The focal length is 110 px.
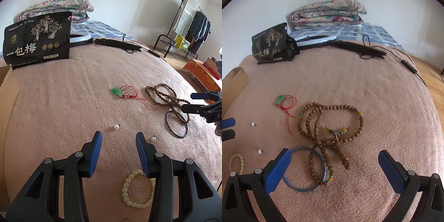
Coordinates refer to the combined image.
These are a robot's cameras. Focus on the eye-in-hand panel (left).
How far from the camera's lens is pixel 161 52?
151.6cm

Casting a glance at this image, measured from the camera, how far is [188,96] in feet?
0.960

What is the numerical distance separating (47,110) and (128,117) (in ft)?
0.479

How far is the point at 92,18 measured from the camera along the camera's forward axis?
1.053 metres

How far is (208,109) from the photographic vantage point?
125 millimetres

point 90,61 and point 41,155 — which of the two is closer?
point 41,155

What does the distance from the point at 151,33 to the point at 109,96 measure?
2.151 m

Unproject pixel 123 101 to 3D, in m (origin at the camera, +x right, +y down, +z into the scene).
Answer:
(0.024, -0.018, 0.208)

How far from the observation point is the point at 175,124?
7.99 inches

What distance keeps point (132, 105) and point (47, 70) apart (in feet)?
0.766

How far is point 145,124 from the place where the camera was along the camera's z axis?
0.609 feet

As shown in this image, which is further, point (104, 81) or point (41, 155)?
point (104, 81)

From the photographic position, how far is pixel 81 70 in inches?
9.68

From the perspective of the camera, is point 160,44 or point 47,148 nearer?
point 47,148

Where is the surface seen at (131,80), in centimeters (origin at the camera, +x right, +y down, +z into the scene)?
(5.0, -7.7, 25.7)

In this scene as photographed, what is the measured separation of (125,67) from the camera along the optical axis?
0.980 ft

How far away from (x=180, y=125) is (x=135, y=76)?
0.176m

